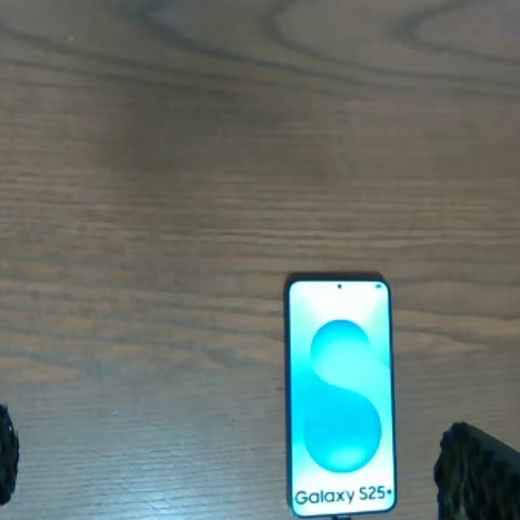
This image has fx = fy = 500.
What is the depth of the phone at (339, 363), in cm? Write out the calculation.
Actual size ≈ 16.0 cm
Edge pixels: (337, 275), (343, 515)
Apparent size = √((343 - 337)² + (515 - 275)²) = 240 px
Depth = focal length × actual size / apparent size = 500 × 16.0 / 240 = 33.3 cm
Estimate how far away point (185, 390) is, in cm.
32.7
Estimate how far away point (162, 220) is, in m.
0.34
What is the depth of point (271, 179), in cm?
35.2
